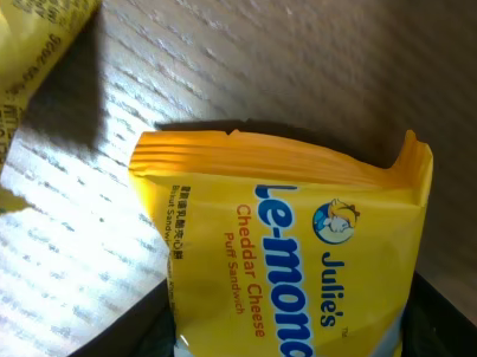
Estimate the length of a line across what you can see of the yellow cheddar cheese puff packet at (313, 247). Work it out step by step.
Real span ≈ 4.7 cm
Edge pixels: (168, 247), (418, 247)
Apparent span = 418 − 168 = 250 px
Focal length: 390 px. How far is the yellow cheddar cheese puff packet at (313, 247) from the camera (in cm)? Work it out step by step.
Depth = focal length × real span / apparent span = 390 × 4.7 / 250 = 7.3 cm
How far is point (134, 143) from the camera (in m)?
0.088
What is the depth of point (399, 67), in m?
0.087
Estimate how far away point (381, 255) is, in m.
0.071
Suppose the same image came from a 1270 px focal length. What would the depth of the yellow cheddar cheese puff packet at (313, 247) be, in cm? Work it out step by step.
Depth = focal length × real span / apparent span = 1270 × 4.7 / 250 = 23.9 cm
